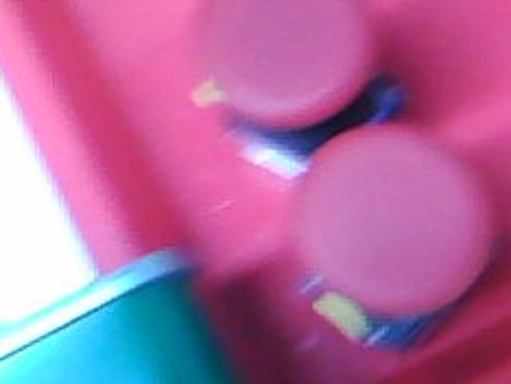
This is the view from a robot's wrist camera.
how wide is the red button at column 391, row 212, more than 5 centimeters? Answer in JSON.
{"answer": false}
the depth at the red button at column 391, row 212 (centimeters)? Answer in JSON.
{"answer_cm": 20.3}
